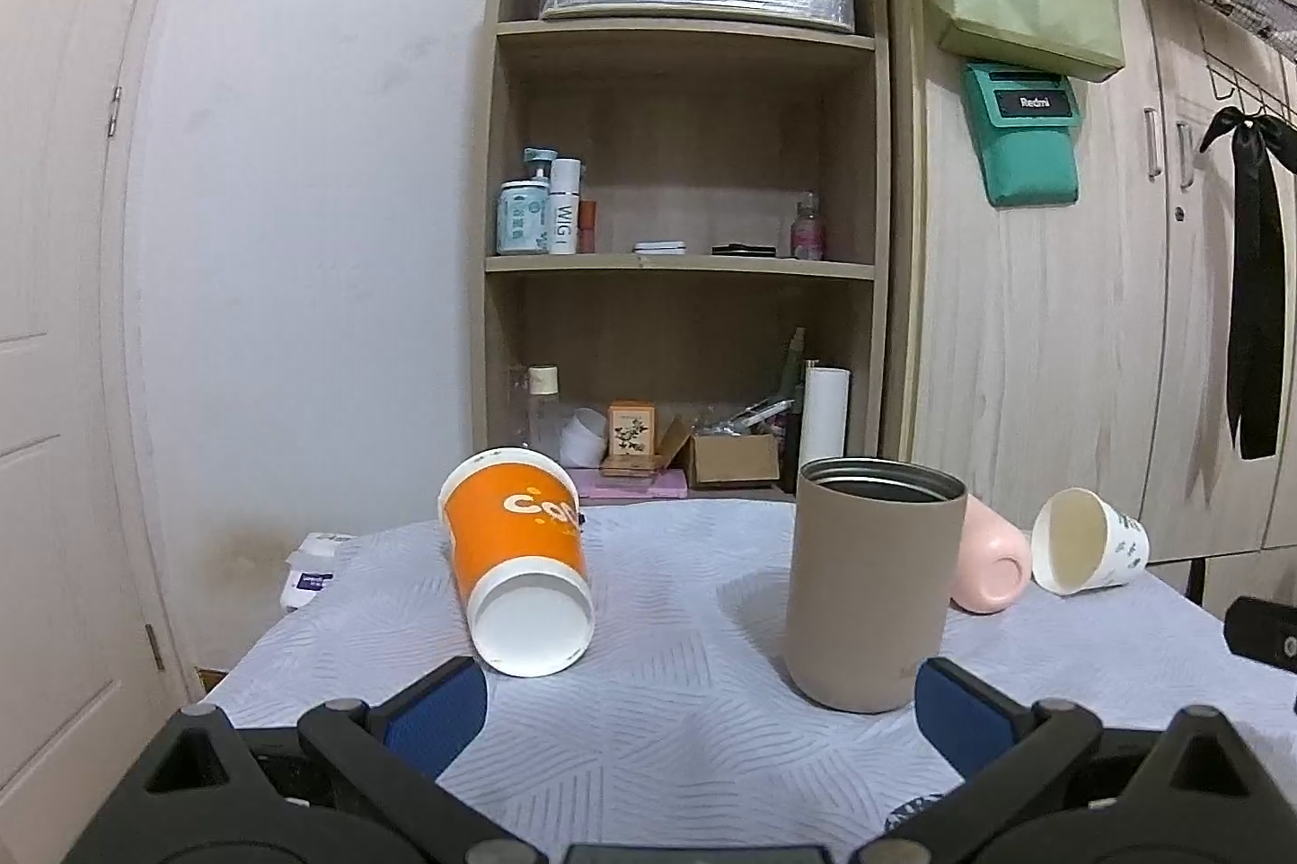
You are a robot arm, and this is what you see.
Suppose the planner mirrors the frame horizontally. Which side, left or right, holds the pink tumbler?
left

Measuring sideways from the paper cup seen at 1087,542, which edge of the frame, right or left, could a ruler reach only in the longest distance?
left

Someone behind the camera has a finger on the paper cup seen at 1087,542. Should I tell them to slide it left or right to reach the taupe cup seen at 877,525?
left

